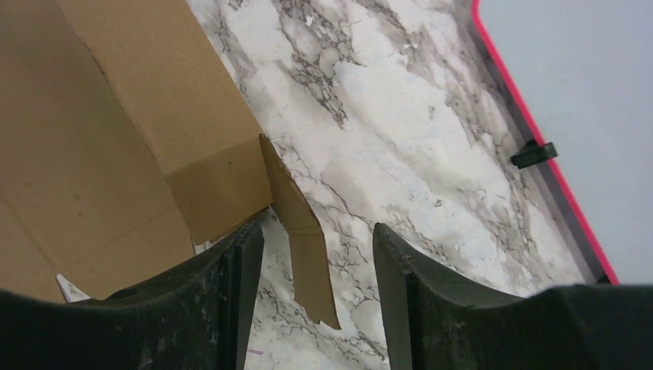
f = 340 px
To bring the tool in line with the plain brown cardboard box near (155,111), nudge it left.
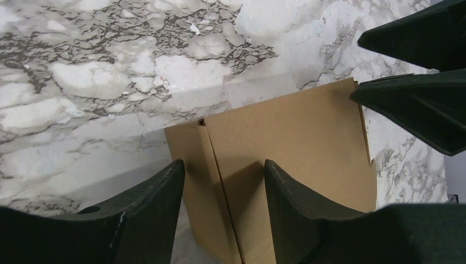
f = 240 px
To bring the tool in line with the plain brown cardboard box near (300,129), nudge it right.
